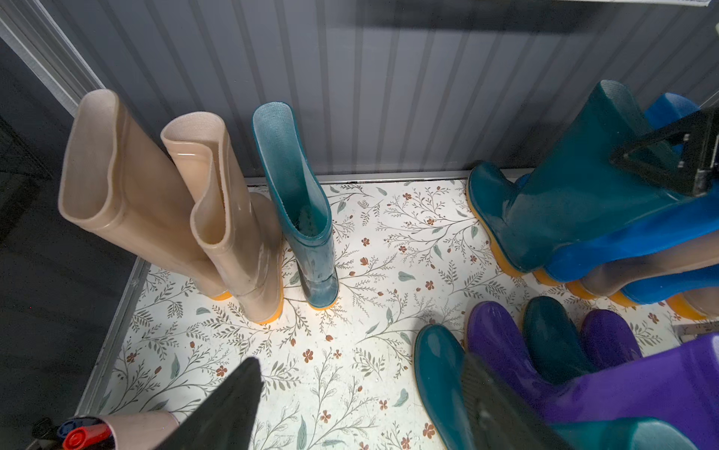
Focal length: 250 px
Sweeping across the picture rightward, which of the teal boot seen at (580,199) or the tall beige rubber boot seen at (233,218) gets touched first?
The tall beige rubber boot
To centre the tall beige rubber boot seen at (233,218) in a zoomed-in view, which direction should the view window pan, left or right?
Left
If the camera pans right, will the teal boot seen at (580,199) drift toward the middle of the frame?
Yes
